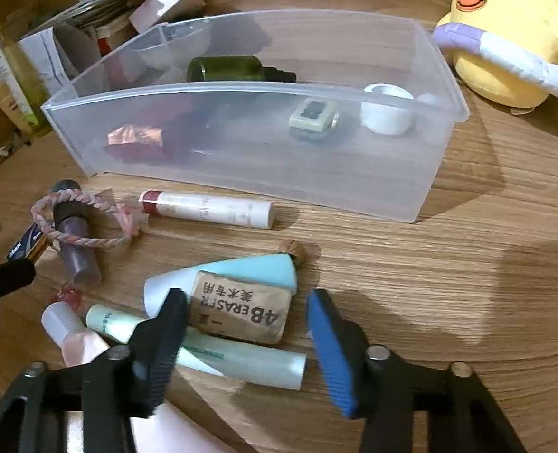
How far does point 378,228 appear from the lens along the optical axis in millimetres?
151

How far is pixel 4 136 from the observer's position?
0.312 m

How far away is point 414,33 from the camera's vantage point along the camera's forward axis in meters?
0.185

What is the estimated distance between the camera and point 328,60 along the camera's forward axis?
230mm

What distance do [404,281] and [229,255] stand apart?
9.0 cm

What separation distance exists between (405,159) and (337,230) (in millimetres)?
53

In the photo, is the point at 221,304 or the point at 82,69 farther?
the point at 82,69

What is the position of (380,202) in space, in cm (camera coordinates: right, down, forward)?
(5.3, -1.2, 14.6)

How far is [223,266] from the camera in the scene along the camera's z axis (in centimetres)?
13.0

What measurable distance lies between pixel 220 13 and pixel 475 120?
0.330 meters

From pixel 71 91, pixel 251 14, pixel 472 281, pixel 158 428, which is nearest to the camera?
pixel 158 428

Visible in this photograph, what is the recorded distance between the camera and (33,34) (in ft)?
0.617

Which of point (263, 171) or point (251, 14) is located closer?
point (263, 171)

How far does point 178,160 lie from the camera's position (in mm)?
168

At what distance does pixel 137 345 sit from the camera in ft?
0.249

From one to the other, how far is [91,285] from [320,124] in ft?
0.489

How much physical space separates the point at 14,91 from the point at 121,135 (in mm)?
271

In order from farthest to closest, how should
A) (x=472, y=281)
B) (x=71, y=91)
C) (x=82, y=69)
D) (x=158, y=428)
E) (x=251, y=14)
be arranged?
1. (x=82, y=69)
2. (x=251, y=14)
3. (x=71, y=91)
4. (x=472, y=281)
5. (x=158, y=428)

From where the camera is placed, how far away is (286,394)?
0.347 ft

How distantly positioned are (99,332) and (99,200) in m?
0.087

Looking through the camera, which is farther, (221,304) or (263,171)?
(263,171)

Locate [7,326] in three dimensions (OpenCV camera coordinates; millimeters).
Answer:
(-183, 71, 127)

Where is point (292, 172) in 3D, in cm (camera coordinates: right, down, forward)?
(0.7, -2.8, 14.8)
